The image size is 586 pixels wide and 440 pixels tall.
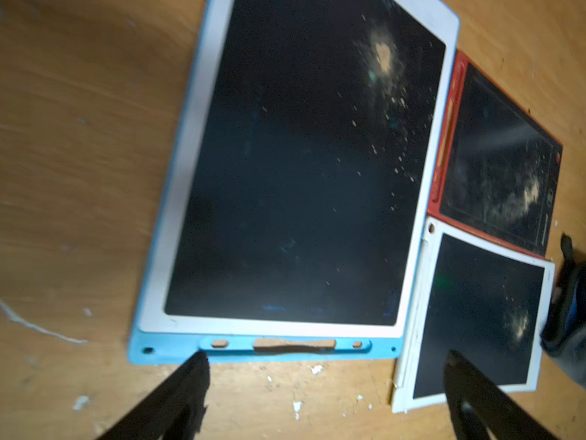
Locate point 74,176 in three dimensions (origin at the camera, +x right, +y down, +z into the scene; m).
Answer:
(-0.100, -0.019, 0.126)

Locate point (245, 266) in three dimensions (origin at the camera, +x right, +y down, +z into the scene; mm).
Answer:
(-27, 27, 154)

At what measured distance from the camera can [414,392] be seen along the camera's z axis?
20.9 cm

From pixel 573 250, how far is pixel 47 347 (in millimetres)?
560

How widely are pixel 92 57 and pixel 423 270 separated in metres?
0.250

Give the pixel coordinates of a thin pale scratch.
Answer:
(18, 319)

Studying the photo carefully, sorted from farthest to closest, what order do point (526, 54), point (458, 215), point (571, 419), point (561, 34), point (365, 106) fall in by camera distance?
point (571, 419), point (561, 34), point (526, 54), point (458, 215), point (365, 106)

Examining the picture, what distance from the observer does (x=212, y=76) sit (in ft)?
0.467

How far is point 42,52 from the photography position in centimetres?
12.0

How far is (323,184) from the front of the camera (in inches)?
6.66

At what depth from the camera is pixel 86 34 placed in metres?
0.125

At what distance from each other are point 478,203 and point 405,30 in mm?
166

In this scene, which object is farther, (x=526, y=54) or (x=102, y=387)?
(x=526, y=54)

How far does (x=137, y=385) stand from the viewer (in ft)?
0.459

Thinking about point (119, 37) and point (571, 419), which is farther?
point (571, 419)

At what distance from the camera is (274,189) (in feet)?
0.517

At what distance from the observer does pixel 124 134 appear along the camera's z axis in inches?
5.18

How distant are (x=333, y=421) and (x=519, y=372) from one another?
0.262 meters
